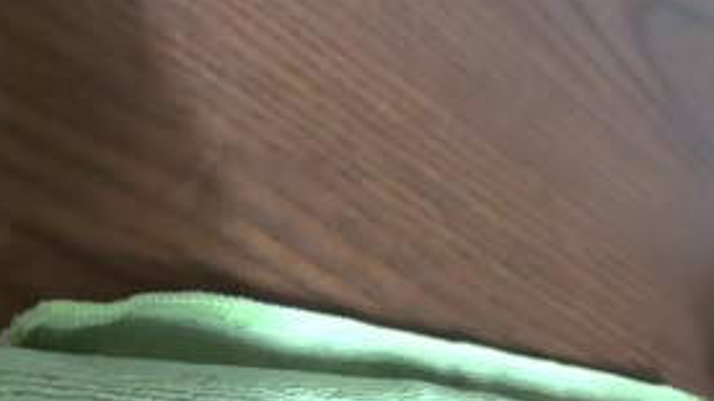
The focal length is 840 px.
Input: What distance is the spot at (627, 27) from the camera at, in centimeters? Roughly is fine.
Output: 40 centimeters
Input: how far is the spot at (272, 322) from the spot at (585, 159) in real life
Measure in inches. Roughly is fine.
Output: 7 inches
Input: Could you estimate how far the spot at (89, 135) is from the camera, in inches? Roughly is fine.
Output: 8 inches
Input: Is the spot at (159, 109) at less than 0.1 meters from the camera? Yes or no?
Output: No
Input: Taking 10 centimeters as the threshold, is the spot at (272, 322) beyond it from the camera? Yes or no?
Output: Yes
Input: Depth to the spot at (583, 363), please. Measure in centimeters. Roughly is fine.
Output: 33 centimeters
